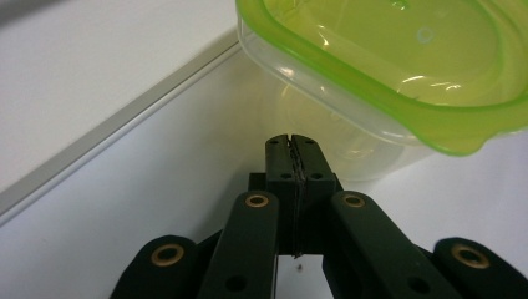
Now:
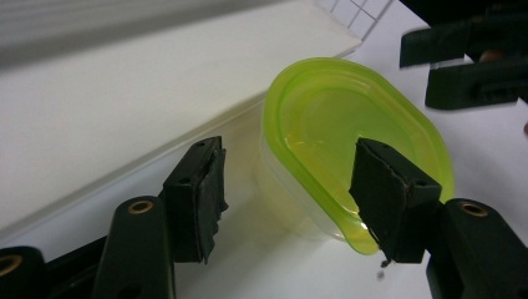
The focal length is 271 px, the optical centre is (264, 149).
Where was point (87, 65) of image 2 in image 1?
[26, 34]
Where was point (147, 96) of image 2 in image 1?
[104, 54]
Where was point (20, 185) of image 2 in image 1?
out of view
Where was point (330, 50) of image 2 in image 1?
out of view
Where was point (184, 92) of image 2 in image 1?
[150, 40]
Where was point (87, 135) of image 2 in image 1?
[32, 111]
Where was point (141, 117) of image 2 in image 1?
[98, 78]
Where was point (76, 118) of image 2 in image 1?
[17, 95]
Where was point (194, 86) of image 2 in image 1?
[162, 31]
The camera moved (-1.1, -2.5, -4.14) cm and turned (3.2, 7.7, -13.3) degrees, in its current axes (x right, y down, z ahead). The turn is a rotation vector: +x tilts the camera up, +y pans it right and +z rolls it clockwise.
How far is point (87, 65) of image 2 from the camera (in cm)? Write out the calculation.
In image 1: (26, 34)
Lens distortion: small
Without the rotation = (26, 34) rotated by (-3.2, -7.7, 13.3) degrees = (-2, -23)
Parallax in x = -2 - 87 = -89 px
Pixels from centre = -2 - 264 = -266 px
Depth = (focal length × move right - pixels from centre × move ahead) / parallax = (271 × (-1.1) - (-266) × (-4.14)) / (-89) = (-298.1 - 1101.24) / (-89) = -1399.34 / (-89) = 15.7 cm
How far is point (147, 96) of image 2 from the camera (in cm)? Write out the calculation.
In image 1: (104, 54)
Lens distortion: small
Without the rotation = (104, 54) rotated by (-3.2, -7.7, 13.3) degrees = (82, 23)
Parallax in y = 23 - 96 = -73 px
Pixels from centre = 23 - 149 = -126 px
Depth = (focal length × move down - pixels from centre × move ahead) / parallax = (271 × (-2.5) - (-126) × (-4.14)) / (-73) = (-677.5 - 521.64) / (-73) = -1199.14 / (-73) = 16.4 cm
